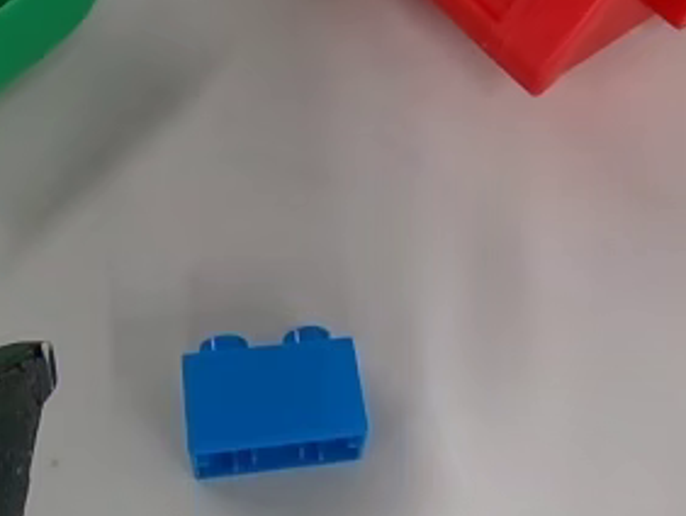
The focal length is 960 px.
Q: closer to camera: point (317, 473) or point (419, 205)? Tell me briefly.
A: In the depth comparison of point (317, 473) and point (419, 205), the closer one is point (317, 473).
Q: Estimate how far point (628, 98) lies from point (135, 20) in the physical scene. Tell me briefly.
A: The Euclidean distance from point (135, 20) to point (628, 98) measures 11.8 cm.
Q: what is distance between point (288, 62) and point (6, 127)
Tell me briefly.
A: A string stretched from point (288, 62) to point (6, 127) would measure 6.5 cm.
